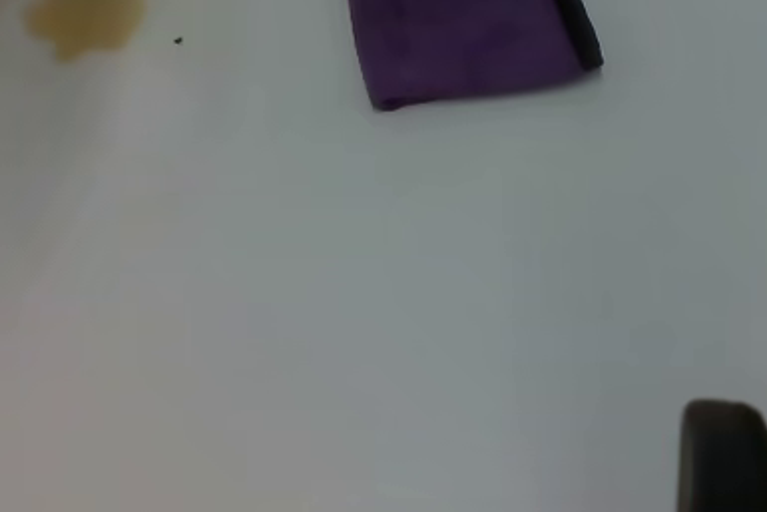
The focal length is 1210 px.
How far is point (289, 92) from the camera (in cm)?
57.0
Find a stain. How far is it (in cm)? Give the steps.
Pixel: (84, 14)
Endpoints: (29, 30), (141, 2)
Size in the image = sqrt((141 - 29)^2 + (30 - 2)^2) = 115 px
True size ≈ 5.4 cm
Distance = focal length * true size / size in the image = 1210 * 5.4 / 115 = 56.8 cm
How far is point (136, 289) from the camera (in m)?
0.52
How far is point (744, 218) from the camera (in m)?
0.54
